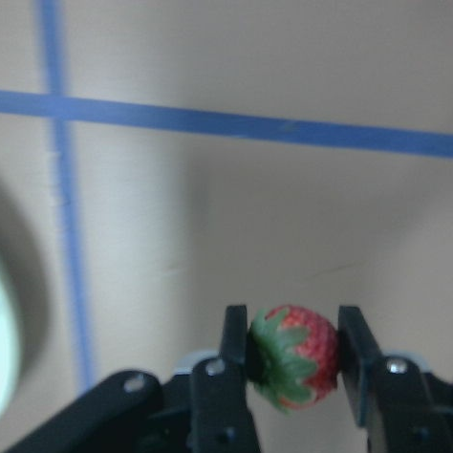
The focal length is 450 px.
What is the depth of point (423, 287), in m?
0.206
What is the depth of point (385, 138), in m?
0.183
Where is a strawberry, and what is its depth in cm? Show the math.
Pixel: (293, 338)
Opposite edges: (261, 360), (338, 352)
Size in pixels = √((338 - 261)² + (360 - 352)²) = 77 px
Physical size ≈ 2.3 cm
Depth = focal length · physical size / size in pixels = 450 · 2.3 / 77 = 13.4 cm
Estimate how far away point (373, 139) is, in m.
0.184
